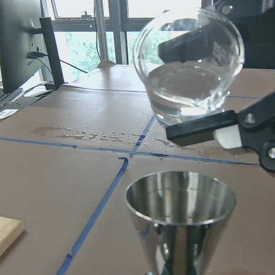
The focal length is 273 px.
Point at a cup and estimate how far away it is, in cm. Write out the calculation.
Pixel: (187, 76)
Opposite edges: (138, 75), (243, 49)
Apparent size = sqrt((243 - 138)^2 + (75 - 49)^2) = 108 px
Physical size ≈ 5.2 cm
Distance = focal length * physical size / apparent size = 273 * 5.2 / 108 = 13.1 cm
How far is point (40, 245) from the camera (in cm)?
36.2
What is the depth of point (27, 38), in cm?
95.9
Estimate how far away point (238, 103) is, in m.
0.820
